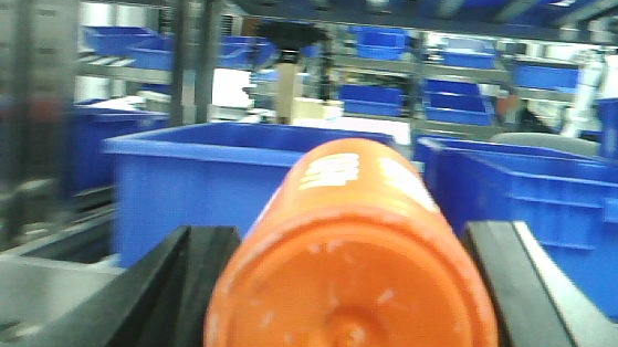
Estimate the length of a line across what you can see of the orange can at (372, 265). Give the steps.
Physical span ≈ 3.9 cm
Opposite edges: (227, 265), (475, 265)
Span in the image = 475 − 227 = 248 px
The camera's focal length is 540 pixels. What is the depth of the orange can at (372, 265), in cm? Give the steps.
Depth = focal length × physical span ÷ span in the image = 540 × 3.9 ÷ 248 = 8.5 cm
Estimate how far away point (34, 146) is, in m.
0.688
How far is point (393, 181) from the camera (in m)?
0.112
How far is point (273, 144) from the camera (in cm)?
100.7
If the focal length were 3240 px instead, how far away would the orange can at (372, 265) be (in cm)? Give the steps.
Depth = focal length × physical span ÷ span in the image = 3240 × 3.9 ÷ 248 = 51.0 cm
